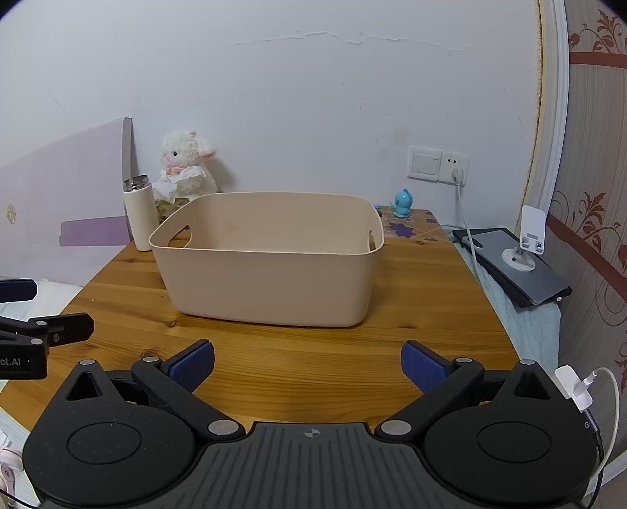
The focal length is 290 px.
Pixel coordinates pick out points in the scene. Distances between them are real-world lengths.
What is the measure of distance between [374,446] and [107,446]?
0.183 feet

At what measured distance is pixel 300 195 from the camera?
468mm

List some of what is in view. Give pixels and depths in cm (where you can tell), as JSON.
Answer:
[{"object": "charging cable", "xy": [466, 219]}, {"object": "small blue figurine", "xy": [403, 203], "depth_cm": 67.9}, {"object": "white phone stand", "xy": [527, 243], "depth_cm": 53.2}, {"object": "dark tablet", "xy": [532, 284], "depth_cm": 53.3}]

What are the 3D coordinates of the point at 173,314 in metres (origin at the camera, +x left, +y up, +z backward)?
(0.207, -0.060, -0.390)

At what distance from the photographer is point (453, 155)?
673 millimetres

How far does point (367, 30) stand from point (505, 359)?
738mm

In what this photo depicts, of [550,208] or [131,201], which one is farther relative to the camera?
[550,208]

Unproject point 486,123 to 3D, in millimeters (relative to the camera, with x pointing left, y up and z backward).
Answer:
(-465, 405, -612)

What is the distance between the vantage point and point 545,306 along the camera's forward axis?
52.3 centimetres

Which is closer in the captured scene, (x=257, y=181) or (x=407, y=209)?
(x=407, y=209)

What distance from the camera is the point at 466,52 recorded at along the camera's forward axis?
0.51 metres

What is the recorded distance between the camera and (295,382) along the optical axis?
0.30m

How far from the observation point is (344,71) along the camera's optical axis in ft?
1.91

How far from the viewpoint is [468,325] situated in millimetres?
380

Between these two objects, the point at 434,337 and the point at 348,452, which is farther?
the point at 434,337

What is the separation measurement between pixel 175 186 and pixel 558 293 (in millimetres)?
927

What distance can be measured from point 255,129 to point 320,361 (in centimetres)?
60.6

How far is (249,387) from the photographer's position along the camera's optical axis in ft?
0.98
